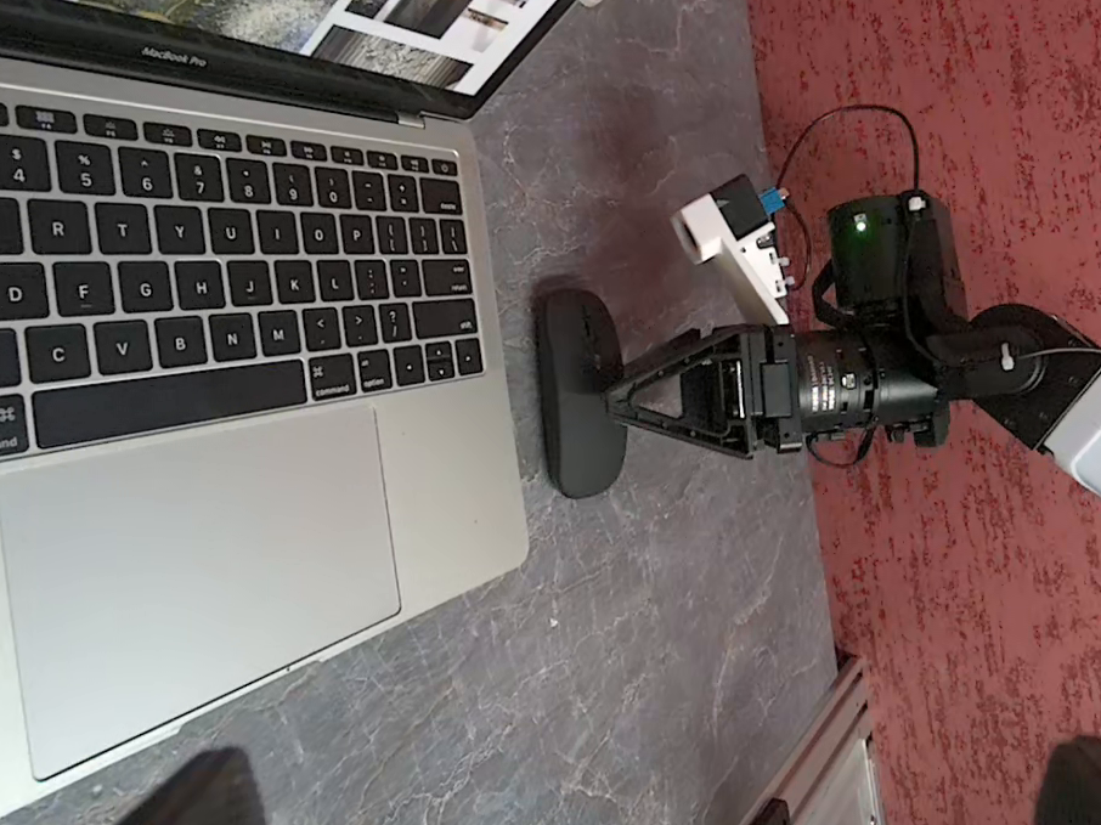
- the trackpad longest dimension: 0.131 meters
- the trackpad grasp width: 0.085 meters
